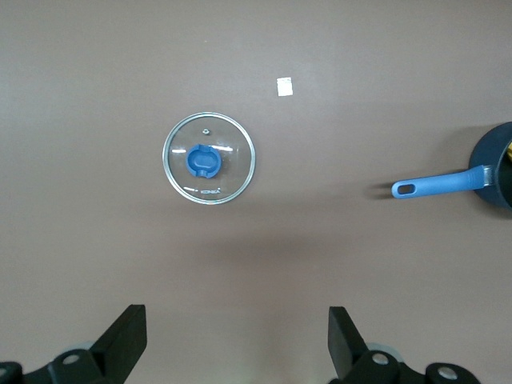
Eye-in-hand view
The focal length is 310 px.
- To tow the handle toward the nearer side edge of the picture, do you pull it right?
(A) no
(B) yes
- B
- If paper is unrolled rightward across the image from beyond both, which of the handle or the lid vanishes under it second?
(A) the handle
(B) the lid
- A
